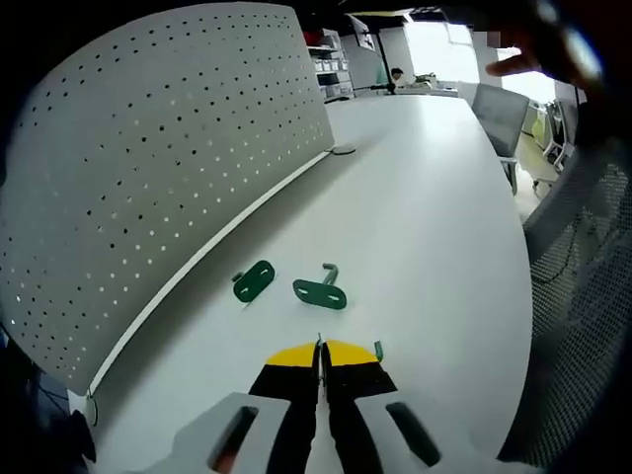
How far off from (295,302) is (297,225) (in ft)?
0.36

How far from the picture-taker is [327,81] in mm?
3359

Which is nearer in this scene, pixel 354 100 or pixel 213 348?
pixel 213 348

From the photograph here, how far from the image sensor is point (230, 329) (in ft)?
0.54

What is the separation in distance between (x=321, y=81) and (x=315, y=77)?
4.23 metres

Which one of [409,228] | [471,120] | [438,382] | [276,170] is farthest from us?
[471,120]

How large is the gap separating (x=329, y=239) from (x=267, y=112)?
9.19 inches

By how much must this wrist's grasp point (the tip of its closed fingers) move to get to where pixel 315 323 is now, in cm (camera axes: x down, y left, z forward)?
(1.1, -0.1, 3.0)

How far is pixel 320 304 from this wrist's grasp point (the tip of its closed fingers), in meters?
0.04

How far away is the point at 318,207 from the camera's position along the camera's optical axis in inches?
10.70

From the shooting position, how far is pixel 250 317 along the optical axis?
172mm

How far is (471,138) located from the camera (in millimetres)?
353

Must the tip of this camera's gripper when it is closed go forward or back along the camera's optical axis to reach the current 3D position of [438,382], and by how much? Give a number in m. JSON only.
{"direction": "back", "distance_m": 0.030}

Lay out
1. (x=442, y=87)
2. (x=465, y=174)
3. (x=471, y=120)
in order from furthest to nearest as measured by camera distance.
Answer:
(x=442, y=87) → (x=471, y=120) → (x=465, y=174)

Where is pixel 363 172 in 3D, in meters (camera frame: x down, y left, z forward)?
(-0.116, -0.073, 0.317)

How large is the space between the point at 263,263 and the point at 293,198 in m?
0.15

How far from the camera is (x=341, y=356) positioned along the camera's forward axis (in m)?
0.08

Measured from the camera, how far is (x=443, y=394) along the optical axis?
8.7cm

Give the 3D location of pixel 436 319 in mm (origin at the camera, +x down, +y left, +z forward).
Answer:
(54, -86, 127)

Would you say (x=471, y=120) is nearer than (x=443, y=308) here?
No

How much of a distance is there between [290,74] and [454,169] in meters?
0.33

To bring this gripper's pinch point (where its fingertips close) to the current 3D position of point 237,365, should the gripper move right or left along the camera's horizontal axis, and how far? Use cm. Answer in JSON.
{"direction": "left", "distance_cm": 6.2}

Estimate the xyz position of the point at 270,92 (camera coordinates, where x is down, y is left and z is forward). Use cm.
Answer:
(-24.7, 7.8, 26.7)

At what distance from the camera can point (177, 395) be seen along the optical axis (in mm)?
119

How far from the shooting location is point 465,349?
0.338 ft

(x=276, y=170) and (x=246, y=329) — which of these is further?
(x=276, y=170)

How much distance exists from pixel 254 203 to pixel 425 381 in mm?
330
